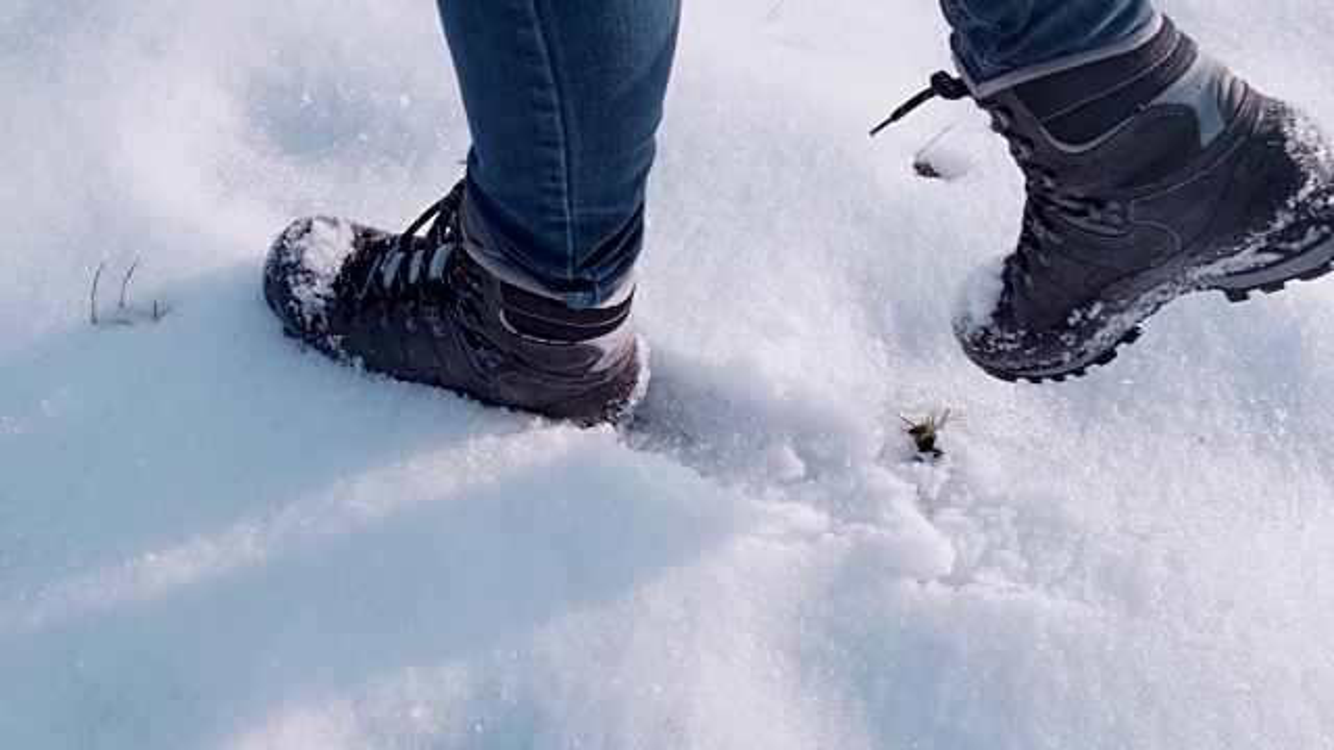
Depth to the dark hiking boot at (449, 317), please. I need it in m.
~1.26 metres
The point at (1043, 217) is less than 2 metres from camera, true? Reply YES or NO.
YES
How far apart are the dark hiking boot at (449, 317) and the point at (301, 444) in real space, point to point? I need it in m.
~0.14 metres
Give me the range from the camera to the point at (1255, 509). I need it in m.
~1.29 metres
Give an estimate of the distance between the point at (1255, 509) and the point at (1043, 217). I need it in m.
~0.28 metres
